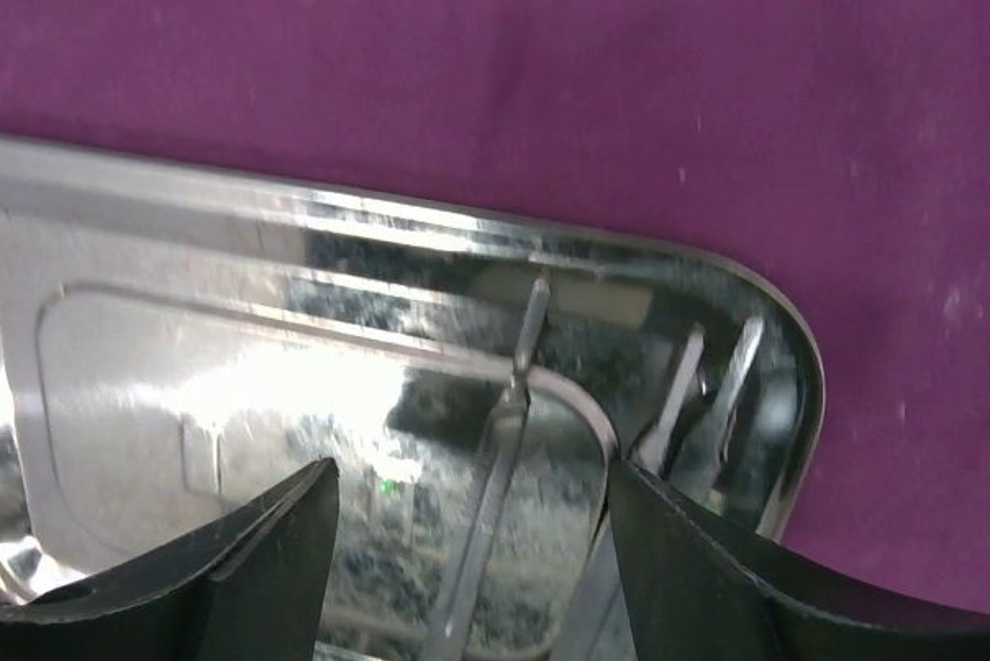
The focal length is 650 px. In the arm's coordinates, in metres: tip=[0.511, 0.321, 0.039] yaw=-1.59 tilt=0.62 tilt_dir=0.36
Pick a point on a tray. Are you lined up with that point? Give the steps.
Tray: pixel (168, 332)
Spot straight below the gripper: (487, 453)
Gap right in the image: about -0.089 m
Gap up in the image: about 0.027 m
Image right, in the arm's axes = (cos(yaw), sin(yaw)) = (cos(-1.59), sin(-1.59)) = (-0.019, -1.000)
Image up, in the arm's axes = (-sin(yaw), cos(yaw)) = (1.000, -0.019)
Move = gap right * image right + gap up * image up = -0.089 * (-0.019, -1.000) + 0.027 * (1.000, -0.019) = (0.029, 0.088) m
Goal = tip + move = (0.511, 0.321) + (0.029, 0.088) = (0.540, 0.409) m
Length of the move = sqrt(0.029^2 + 0.088^2) = 0.093 m
Lined up (within 0.02 m)? 0.093 >= 0.02, so no
